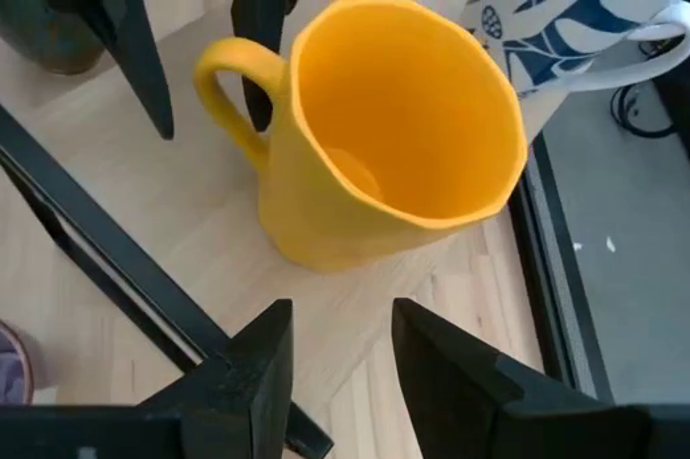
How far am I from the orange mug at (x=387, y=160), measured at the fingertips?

10.5 centimetres

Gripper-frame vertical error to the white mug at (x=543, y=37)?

7.7 centimetres up

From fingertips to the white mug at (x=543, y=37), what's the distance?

20.9 centimetres

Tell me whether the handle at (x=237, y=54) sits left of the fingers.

Yes

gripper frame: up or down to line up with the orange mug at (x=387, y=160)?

Up

